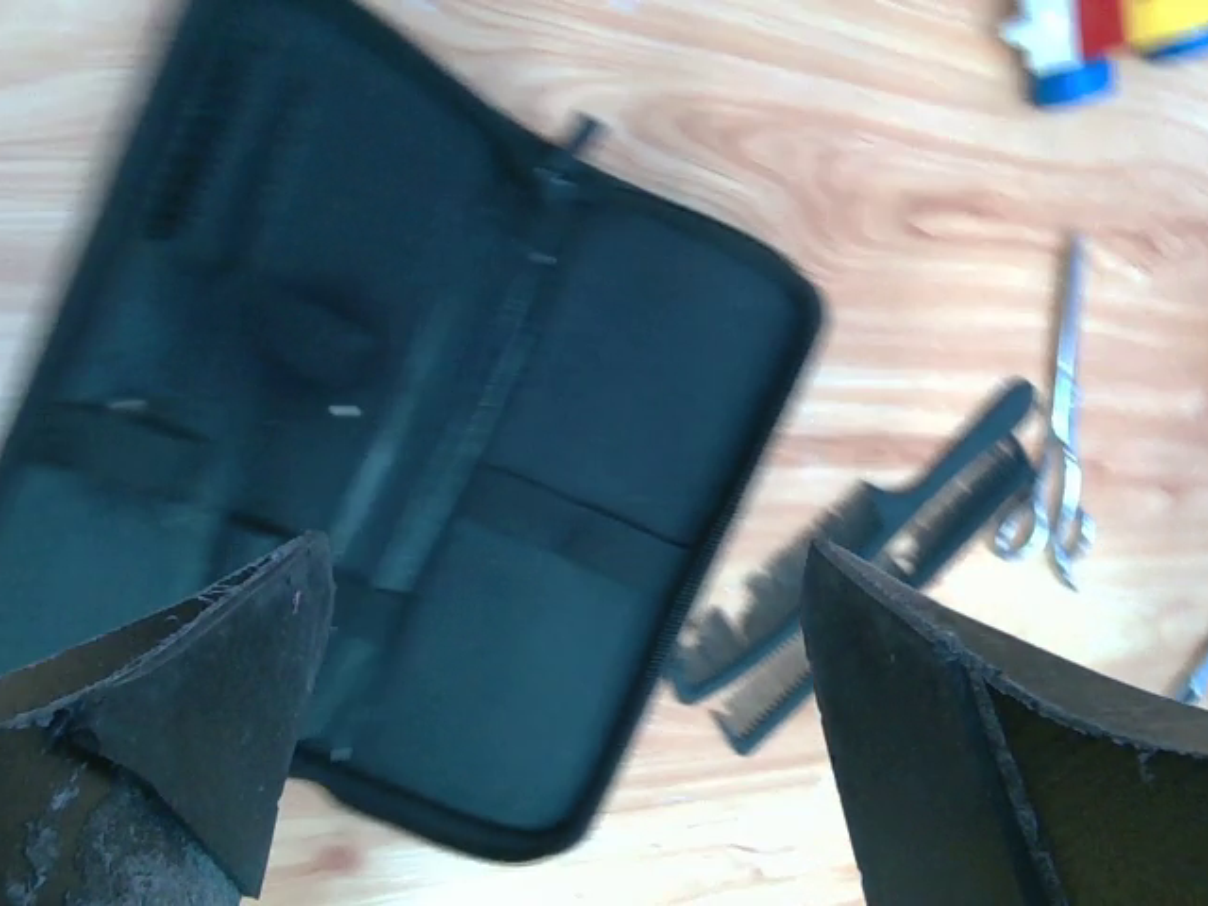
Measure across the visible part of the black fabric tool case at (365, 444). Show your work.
Physical size: about 20.7 cm
Opposite edges: (58, 315), (697, 583)
Size in the image = sqrt((697 - 58)^2 + (583 - 315)^2) = 693 px
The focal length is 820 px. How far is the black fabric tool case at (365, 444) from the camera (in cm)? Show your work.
Distance = focal length * physical size / size in the image = 820 * 20.7 / 693 = 24.5 cm
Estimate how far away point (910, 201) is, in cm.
31.2
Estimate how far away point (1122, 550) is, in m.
0.403
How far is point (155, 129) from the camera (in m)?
0.204
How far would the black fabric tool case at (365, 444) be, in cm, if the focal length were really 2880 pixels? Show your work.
Distance = focal length * physical size / size in the image = 2880 * 20.7 / 693 = 86.0 cm
